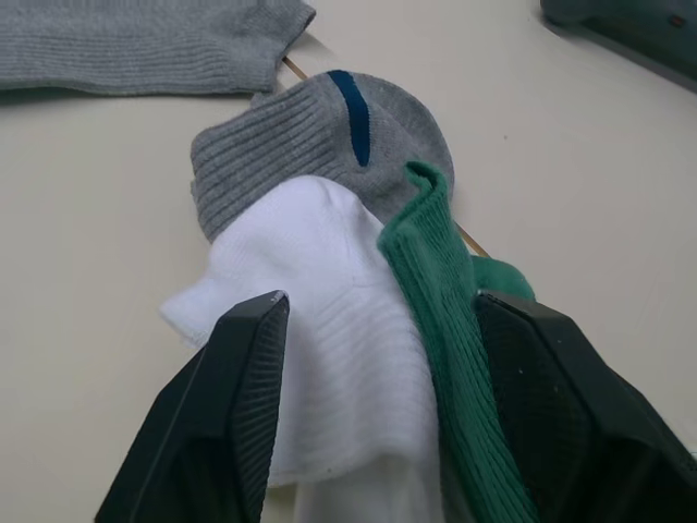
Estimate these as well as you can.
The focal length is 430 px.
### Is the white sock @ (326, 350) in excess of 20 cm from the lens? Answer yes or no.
no

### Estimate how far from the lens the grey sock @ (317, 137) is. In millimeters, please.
153

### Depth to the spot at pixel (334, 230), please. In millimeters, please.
124

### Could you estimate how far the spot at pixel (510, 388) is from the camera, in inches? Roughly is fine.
3

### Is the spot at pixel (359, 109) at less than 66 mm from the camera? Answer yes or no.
no

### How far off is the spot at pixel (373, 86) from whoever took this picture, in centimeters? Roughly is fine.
17

